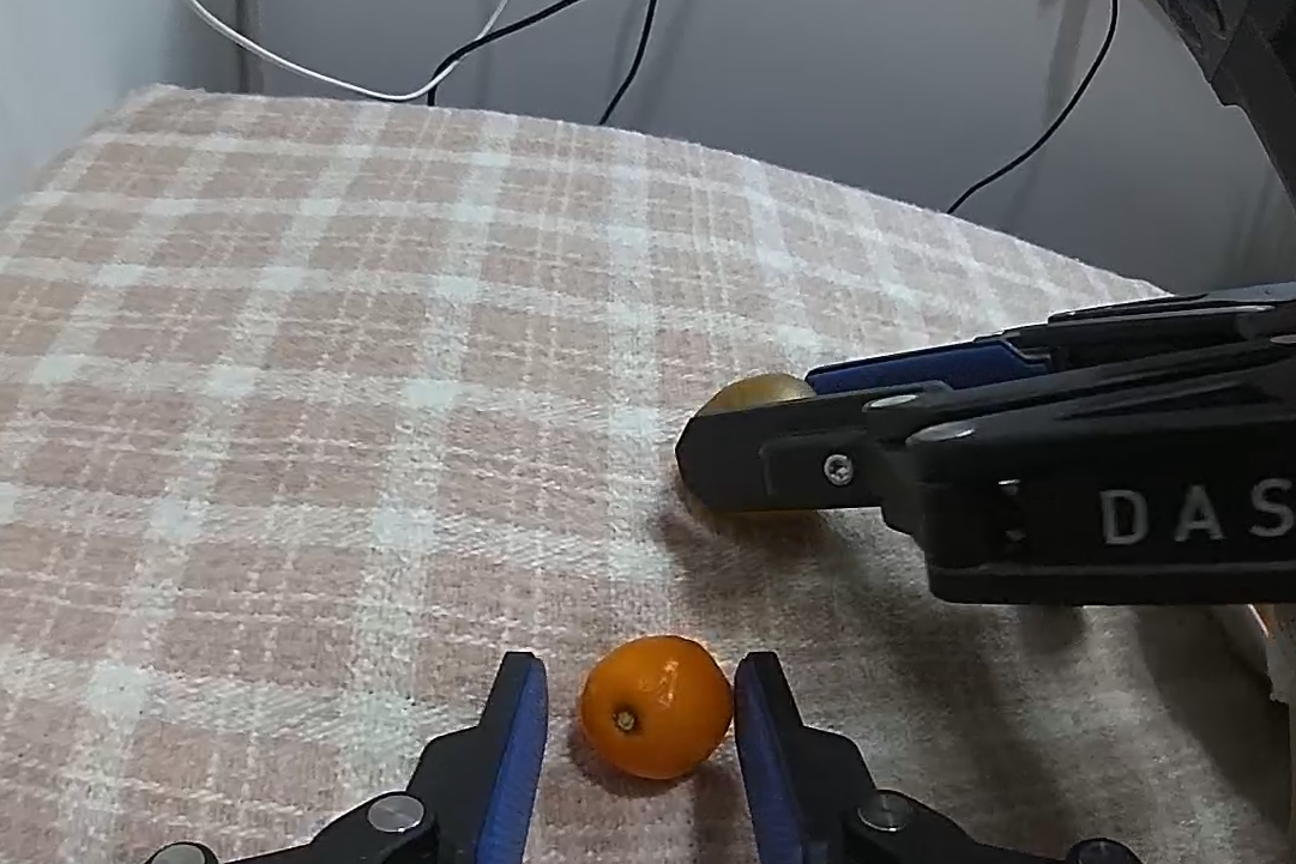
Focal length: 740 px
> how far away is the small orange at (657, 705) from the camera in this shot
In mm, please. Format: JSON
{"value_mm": 108}
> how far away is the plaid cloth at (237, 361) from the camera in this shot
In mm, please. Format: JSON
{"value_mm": 154}
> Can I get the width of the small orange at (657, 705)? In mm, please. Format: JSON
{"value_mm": 26}
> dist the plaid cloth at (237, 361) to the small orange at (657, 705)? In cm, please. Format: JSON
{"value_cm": 12.4}
